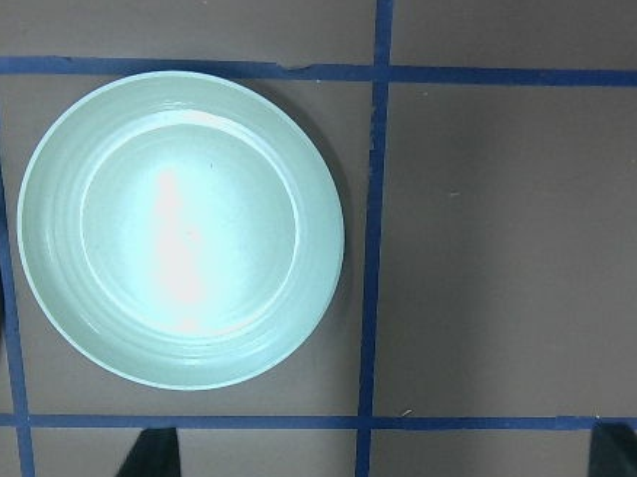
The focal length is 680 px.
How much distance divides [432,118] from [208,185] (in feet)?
0.474

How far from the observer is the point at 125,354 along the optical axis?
0.437 m

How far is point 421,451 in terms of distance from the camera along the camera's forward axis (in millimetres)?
477

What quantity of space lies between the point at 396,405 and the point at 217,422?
125 mm

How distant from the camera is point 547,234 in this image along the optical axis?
44.1cm

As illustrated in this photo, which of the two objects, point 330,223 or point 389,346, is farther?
point 389,346

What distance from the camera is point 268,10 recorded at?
408 millimetres

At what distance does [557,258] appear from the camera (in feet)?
1.459

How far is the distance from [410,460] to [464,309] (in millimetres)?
119

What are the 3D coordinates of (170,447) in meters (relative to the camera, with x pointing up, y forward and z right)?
(-0.042, 0.136, -0.030)

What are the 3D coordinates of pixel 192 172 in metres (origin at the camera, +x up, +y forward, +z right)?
(0.041, 0.423, -0.077)

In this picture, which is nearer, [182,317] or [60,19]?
[60,19]

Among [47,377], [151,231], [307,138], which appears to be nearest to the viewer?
[307,138]

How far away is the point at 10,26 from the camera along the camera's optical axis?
40.9 cm

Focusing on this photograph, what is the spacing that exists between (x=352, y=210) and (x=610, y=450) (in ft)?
1.027

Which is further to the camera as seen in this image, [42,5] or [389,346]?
[389,346]

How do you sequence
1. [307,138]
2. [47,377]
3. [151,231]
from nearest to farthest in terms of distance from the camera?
[307,138]
[151,231]
[47,377]

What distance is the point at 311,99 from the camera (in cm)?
42.0

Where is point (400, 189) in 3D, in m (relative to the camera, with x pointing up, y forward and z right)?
(0.031, 0.433, 0.052)

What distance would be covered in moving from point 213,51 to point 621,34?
24.6 cm

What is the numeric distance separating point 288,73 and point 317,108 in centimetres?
2.7

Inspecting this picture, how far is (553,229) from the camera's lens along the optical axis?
0.440 metres

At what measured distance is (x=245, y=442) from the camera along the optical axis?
47.4 centimetres
